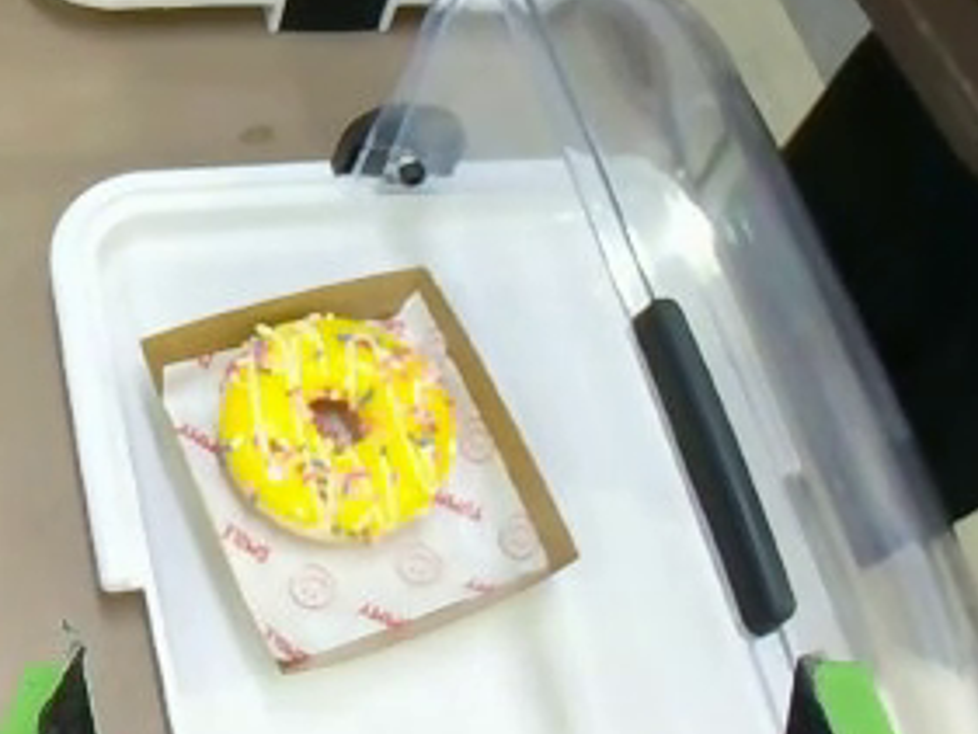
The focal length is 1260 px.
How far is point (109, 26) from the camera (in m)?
0.595
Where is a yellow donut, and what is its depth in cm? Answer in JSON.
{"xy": [332, 408], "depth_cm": 48.6}
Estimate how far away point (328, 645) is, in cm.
46.1
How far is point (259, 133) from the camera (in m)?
0.586
